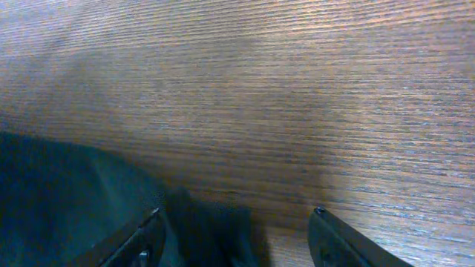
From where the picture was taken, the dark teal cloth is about 0.16 m away.
